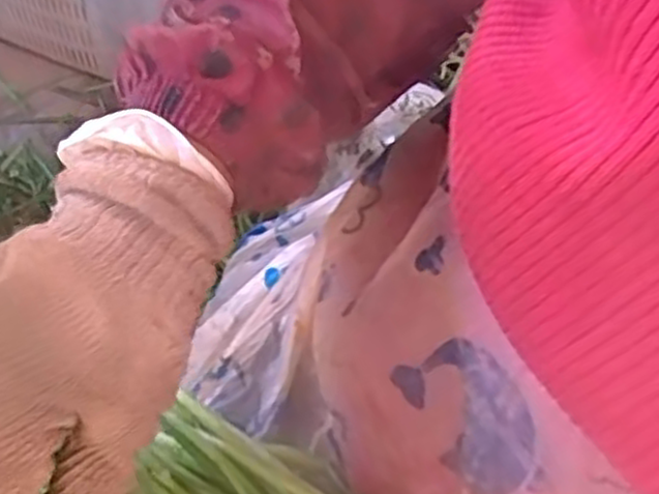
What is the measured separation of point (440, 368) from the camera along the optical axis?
29.0 cm

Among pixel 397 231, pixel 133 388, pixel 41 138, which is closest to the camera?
pixel 133 388

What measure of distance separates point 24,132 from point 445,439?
2.565 feet

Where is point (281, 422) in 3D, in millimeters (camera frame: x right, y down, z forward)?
(-23, 72, 346)

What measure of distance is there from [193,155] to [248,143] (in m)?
0.023

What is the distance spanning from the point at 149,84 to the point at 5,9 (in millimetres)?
765

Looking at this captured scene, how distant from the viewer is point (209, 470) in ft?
0.995

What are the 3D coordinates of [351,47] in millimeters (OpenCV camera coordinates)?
(8, -79, 303)

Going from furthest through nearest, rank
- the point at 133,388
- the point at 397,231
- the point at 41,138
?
the point at 41,138 > the point at 397,231 > the point at 133,388

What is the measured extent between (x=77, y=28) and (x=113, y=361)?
769 millimetres

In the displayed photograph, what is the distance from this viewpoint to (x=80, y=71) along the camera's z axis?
0.960m

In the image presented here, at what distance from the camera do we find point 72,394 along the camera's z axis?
0.727ft

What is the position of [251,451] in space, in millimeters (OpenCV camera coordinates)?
(-32, 76, 313)

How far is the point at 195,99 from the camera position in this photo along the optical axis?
0.258 m

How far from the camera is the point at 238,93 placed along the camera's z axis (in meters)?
0.258

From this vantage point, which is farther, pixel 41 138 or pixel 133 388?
pixel 41 138

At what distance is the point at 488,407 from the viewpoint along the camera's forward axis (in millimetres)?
265

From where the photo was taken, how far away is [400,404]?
0.297 metres

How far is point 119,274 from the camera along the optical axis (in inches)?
9.24

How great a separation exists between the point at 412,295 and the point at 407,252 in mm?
17

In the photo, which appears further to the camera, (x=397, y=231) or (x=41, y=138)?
(x=41, y=138)

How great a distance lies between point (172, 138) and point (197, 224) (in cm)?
2.9
